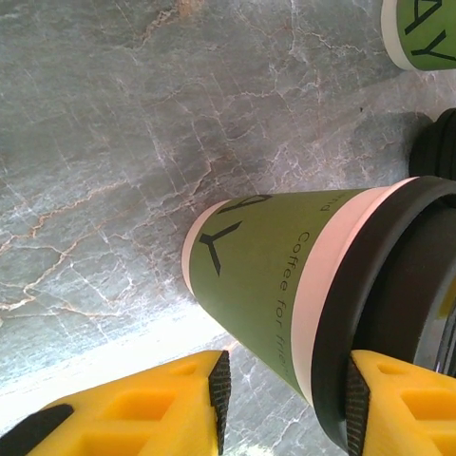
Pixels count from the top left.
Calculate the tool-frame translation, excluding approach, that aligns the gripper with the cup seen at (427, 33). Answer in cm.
right: 8.7 cm, then up: 8.1 cm
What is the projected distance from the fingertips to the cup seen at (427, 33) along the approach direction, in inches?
approx. 7.5 in
